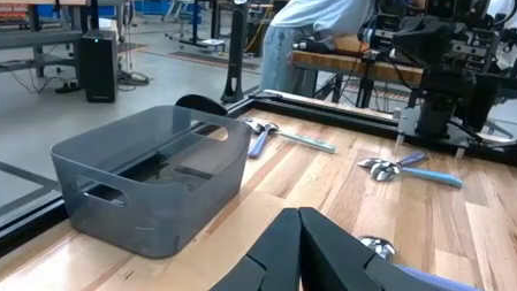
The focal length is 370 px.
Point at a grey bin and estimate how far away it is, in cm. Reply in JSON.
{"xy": [151, 169], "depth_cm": 48.7}
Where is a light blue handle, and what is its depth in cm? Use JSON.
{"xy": [430, 175], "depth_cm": 56.9}
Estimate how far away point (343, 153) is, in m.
0.632
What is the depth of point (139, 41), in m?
5.342
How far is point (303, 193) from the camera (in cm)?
48.9
